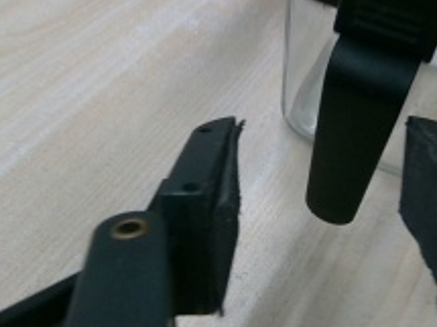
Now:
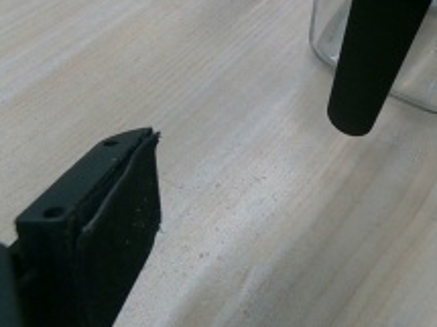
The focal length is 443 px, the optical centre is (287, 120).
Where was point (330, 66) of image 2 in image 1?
[306, 138]
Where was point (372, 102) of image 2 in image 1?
[356, 192]
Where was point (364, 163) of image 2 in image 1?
[350, 244]
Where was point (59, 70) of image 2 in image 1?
[17, 167]
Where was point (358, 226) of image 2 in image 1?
[350, 319]
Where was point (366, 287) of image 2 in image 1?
out of view
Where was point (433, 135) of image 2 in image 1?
hidden
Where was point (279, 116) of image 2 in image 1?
[256, 199]
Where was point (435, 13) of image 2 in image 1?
[410, 90]
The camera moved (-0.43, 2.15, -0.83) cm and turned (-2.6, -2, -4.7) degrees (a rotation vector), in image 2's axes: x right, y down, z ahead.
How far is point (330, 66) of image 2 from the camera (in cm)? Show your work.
In image 1: (306, 138)
Lens distortion: small
Corrected for the turn = (306, 138) rotated by (2.6, 2, 4.7) degrees = (321, 120)
Disparity in y = 120 - 66 = 54 px
Pixels from centre = 120 - 120 = 0 px
Depth = (focal length * move down - pixels from centre * move ahead) / disparity = (443 * 2.15 - 0 * (-0.83)) / 54 = (952.45 - 0) / 54 = 952.45 / 54 = 17.6 cm
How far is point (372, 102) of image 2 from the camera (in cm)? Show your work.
In image 1: (356, 192)
Lens distortion: small
Corrected for the turn = (356, 192) rotated by (2.6, 2, 4.7) degrees = (366, 178)
Disparity in y = 178 - 102 = 76 px
Pixels from centre = 178 - 120 = 58 px
Depth = (focal length * move down - pixels from centre * move ahead) / disparity = (443 * 2.15 - 58 * (-0.83)) / 76 = (952.45 - (-48.14)) / 76 = 1000.59 / 76 = 13.2 cm
